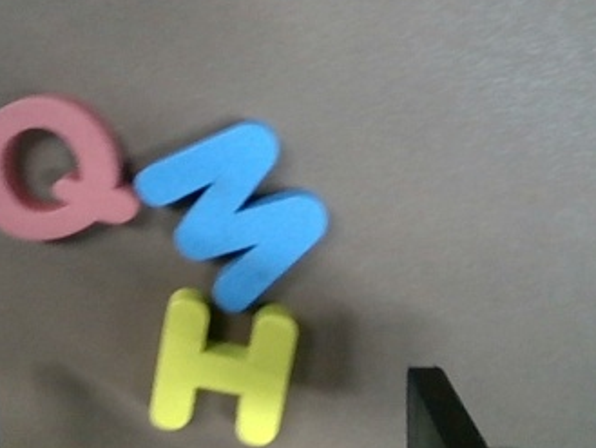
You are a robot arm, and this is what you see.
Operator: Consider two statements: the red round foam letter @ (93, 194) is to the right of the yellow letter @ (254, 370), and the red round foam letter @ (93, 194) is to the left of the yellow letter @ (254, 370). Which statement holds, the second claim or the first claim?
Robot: the second claim
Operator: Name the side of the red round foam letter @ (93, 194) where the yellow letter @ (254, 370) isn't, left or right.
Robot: left
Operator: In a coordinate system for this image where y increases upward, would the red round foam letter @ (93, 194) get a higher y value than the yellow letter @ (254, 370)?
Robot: yes
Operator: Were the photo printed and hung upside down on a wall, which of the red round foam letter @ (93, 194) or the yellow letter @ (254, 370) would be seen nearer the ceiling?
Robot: the yellow letter
